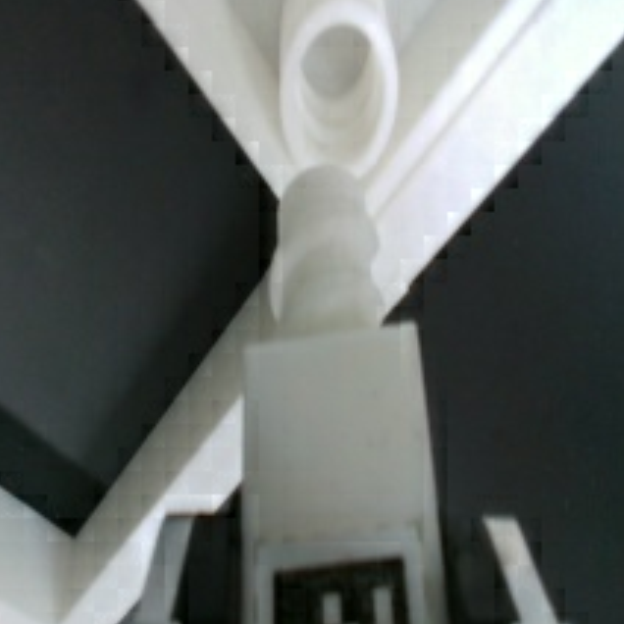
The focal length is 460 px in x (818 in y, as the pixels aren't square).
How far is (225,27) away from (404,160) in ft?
0.187

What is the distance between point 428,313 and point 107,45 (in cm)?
14.0

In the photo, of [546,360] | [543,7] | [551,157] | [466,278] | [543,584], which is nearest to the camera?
[543,7]

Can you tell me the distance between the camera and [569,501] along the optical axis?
0.272 meters

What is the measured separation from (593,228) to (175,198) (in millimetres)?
169

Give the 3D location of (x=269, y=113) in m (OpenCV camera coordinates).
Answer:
(-0.012, -0.033, 0.135)

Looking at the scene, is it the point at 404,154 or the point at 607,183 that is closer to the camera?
the point at 404,154

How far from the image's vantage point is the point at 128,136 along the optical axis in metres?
0.165

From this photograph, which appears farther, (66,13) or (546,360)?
(546,360)

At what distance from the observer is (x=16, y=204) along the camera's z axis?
17.3 cm

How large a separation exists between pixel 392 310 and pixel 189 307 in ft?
0.289

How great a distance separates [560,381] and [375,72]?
0.154 m

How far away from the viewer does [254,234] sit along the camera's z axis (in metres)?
0.185

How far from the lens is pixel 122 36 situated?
151 millimetres

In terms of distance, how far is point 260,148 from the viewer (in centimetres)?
13.3

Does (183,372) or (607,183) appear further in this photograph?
(183,372)

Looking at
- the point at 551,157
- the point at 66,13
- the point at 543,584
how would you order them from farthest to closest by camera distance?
1. the point at 543,584
2. the point at 551,157
3. the point at 66,13

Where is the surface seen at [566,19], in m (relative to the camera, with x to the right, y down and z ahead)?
(0.068, -0.044, 0.123)

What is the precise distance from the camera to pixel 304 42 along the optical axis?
0.123 m

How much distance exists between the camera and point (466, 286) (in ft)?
0.663

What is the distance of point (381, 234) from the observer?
5.87 inches

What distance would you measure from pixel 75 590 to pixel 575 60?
9.78 inches

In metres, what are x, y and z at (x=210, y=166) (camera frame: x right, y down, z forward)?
(-0.038, -0.030, 0.172)
